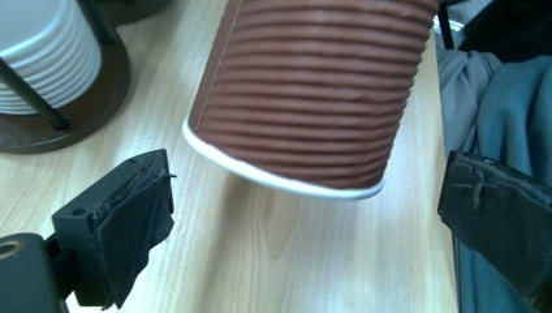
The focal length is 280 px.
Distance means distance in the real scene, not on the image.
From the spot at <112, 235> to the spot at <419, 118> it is 23.5 centimeters.
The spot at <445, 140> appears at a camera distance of 23.3 centimeters.
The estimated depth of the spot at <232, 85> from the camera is 8.7 centimeters.
